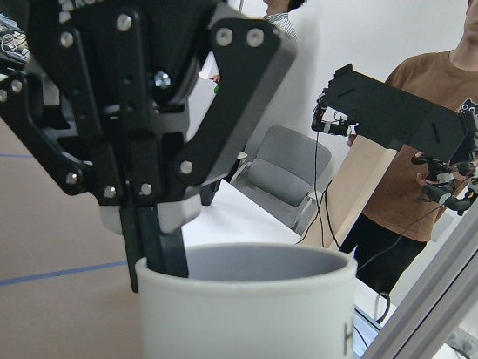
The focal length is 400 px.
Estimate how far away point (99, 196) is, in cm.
17.5
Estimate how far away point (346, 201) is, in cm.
119.6
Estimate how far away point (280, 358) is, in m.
0.128
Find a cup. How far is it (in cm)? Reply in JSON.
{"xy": [248, 337], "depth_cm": 12.5}
